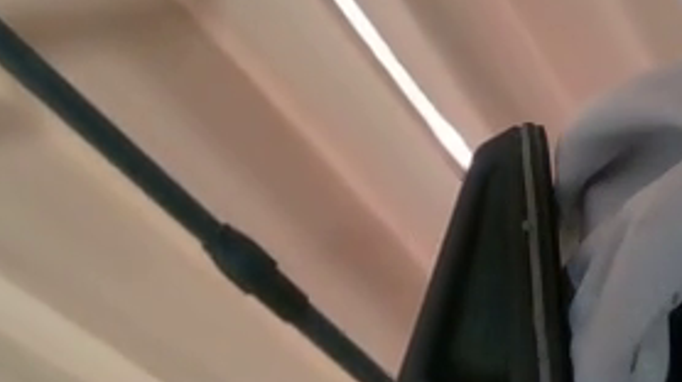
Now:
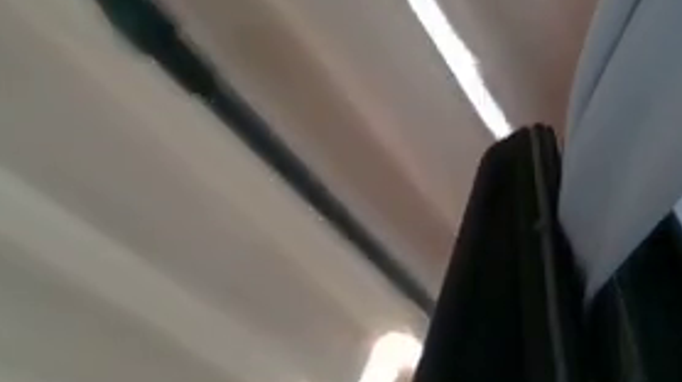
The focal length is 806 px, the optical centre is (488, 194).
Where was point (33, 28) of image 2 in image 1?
[163, 239]
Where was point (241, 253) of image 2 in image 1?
out of view
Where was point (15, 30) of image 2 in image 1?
[149, 242]
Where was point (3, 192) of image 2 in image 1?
[129, 376]
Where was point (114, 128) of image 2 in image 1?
[225, 320]
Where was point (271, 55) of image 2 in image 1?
[364, 254]
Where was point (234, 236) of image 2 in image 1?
out of view
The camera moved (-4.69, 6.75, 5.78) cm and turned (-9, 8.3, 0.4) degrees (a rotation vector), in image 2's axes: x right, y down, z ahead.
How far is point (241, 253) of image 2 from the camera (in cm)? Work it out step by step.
Same point in image 1: out of view, so can't triangulate
Depth by eye ~ 93.2 cm
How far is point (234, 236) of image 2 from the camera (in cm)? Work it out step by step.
Same point in image 1: out of view, so can't triangulate
Depth by eye ~ 91.6 cm
